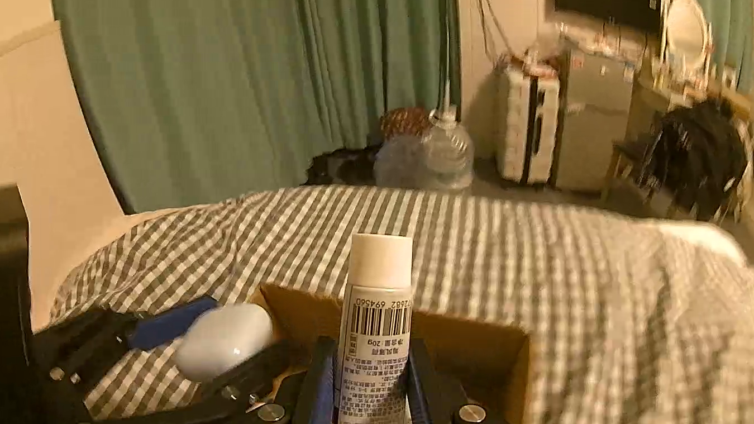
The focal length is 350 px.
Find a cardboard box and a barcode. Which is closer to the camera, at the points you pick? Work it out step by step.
Cardboard box: pixel (487, 356), depth ≈ 24.9 cm
Barcode: pixel (369, 320), depth ≈ 11.1 cm
Depths: 11.1 < 24.9
Closer to the camera: barcode
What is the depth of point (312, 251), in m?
0.426
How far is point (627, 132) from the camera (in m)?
1.406
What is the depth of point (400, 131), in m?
2.015
